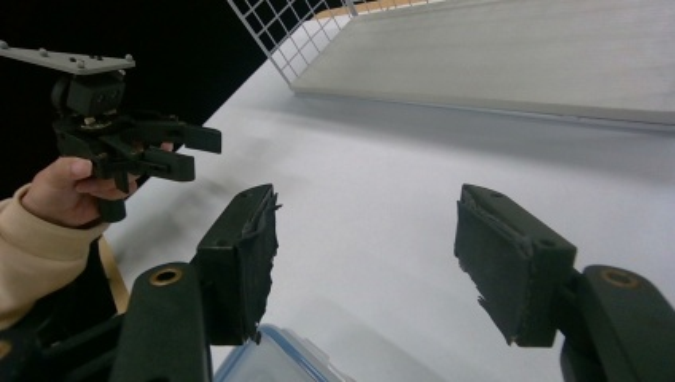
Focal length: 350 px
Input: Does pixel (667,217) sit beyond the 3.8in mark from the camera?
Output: Yes.
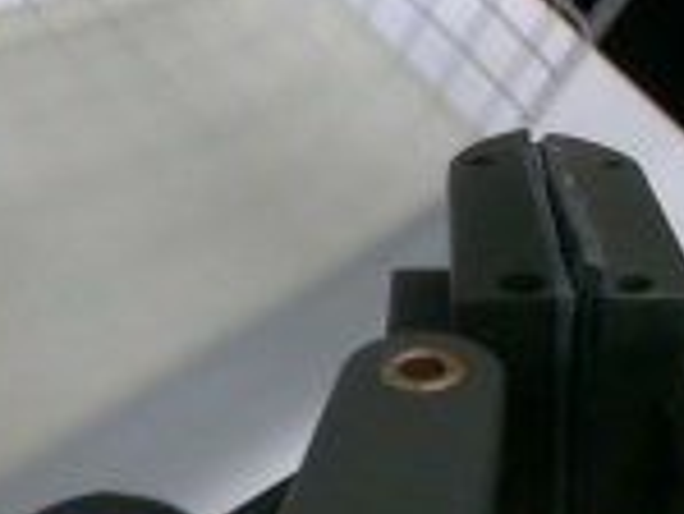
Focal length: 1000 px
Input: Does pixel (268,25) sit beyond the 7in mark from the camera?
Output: Yes.
